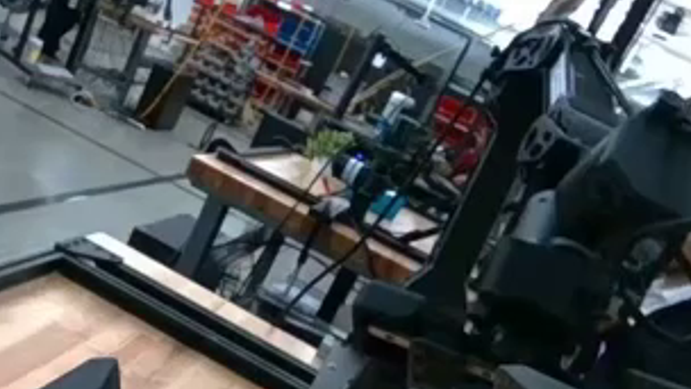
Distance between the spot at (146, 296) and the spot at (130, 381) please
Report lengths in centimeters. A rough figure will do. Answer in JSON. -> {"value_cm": 16}
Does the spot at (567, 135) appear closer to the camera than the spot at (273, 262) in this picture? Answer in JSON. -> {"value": true}
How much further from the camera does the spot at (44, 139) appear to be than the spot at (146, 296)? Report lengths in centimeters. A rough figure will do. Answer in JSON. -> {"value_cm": 373}
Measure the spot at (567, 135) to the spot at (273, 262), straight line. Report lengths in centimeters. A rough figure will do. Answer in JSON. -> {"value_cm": 185}
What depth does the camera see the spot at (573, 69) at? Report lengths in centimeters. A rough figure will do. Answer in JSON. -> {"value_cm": 60}
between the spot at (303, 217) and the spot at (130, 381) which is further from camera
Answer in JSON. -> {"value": "spot at (303, 217)"}
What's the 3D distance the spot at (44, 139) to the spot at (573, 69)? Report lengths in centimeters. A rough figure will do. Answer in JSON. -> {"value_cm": 443}
